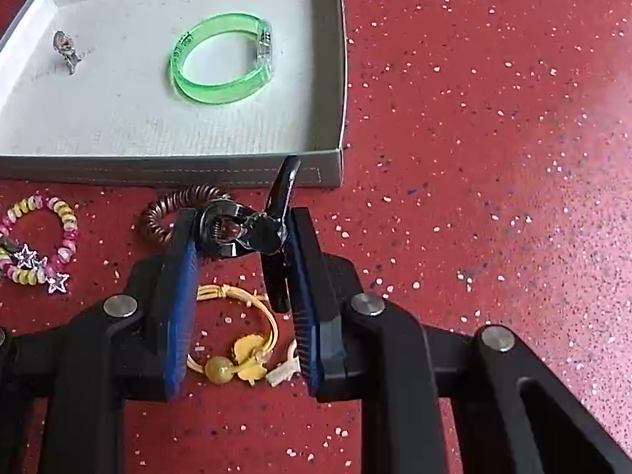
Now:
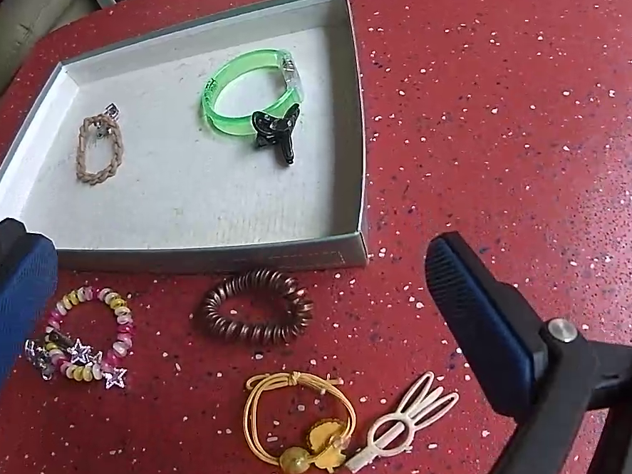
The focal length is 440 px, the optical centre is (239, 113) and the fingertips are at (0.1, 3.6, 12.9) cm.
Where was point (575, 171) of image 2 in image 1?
[507, 135]
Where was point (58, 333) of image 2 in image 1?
[7, 239]
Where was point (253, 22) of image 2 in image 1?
out of view
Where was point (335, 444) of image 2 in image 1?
[257, 356]
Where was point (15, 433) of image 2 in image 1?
out of view
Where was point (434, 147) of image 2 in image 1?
[375, 93]
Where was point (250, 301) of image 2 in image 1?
[189, 216]
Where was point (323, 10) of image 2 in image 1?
out of view
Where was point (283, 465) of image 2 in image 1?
[208, 373]
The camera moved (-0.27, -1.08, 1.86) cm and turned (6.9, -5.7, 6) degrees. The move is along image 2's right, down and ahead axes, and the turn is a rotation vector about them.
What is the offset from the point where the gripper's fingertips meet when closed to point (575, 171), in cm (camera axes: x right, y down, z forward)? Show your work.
In image 1: (507, 135)
Lens distortion: too large to triangulate
Depth ≈ 18.6 cm
Right of the camera ≈ 18.3 cm
Down from the camera ≈ 3.1 cm
Offset = (right, down, depth) - fingertips = (18.3, 3.1, 18.6) - (0.1, 3.6, 12.9) = (18.2, -0.5, 5.7) cm
Is that point where the fingertips would close? no
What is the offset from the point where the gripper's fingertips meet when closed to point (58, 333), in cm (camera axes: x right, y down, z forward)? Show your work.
In image 1: (7, 239)
Lens distortion: too large to triangulate
Depth ≈ 23.4 cm
Right of the camera ≈ -11.4 cm
Down from the camera ≈ 13.8 cm
Offset = (right, down, depth) - fingertips = (-11.4, 13.8, 23.4) - (0.1, 3.6, 12.9) = (-11.5, 10.2, 10.5) cm
Is that point where the fingertips would close? no
